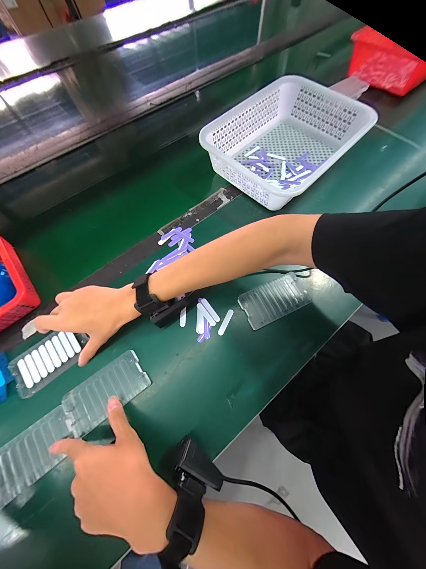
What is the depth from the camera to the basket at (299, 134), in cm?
46.9
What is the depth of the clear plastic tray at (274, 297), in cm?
35.7
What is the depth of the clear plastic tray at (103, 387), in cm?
30.0
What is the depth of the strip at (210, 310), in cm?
35.5
